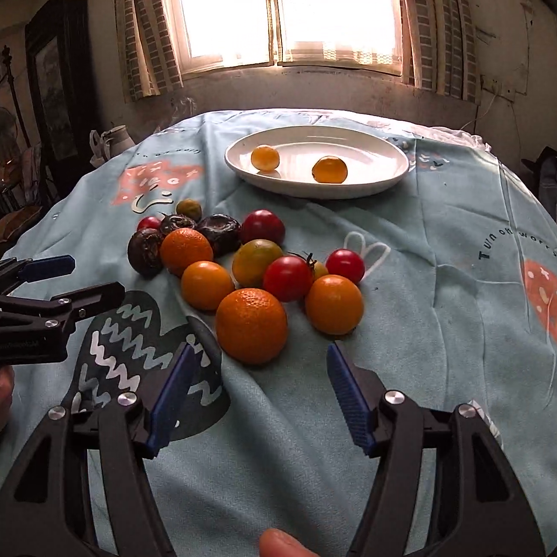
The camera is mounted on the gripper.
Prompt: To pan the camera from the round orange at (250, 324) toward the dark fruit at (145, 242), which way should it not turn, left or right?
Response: Right

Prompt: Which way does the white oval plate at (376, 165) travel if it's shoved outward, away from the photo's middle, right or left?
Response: Right

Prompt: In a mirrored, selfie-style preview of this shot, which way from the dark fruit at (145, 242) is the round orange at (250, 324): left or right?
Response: Left

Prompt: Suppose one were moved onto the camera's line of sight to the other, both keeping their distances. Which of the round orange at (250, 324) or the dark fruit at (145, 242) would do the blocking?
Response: The round orange

